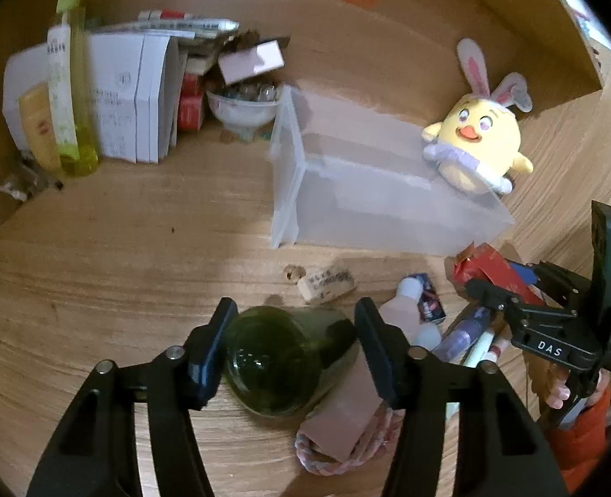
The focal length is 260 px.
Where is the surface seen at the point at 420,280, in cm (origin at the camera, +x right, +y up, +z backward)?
(10.3, -2.9, -21.1)

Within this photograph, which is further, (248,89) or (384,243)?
(248,89)

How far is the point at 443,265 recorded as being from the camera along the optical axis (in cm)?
24.6

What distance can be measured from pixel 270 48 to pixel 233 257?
238 mm

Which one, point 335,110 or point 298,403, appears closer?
point 298,403

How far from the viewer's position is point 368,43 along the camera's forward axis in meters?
0.282

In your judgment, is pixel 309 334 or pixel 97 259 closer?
pixel 309 334

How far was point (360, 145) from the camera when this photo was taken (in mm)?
302

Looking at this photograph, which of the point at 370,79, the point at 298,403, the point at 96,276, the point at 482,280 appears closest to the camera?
the point at 298,403

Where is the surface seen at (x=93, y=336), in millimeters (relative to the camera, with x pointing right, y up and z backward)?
(-131, -57, -110)

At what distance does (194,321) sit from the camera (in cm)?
14.3

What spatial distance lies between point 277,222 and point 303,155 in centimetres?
5.9

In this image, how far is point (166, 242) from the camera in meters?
0.170

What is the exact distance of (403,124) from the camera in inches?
10.95

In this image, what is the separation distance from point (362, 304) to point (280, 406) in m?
0.054

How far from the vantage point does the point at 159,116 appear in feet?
0.592

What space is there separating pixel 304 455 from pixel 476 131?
1.459 ft

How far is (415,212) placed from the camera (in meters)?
0.187

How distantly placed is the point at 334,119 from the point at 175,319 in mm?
261

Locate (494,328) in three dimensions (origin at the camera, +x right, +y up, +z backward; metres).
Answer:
(0.199, -0.086, -0.204)

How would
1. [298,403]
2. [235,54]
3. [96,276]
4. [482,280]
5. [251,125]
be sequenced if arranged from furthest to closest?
[251,125], [235,54], [482,280], [96,276], [298,403]

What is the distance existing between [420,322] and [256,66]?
30.8 cm

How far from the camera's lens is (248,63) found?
8.99 inches
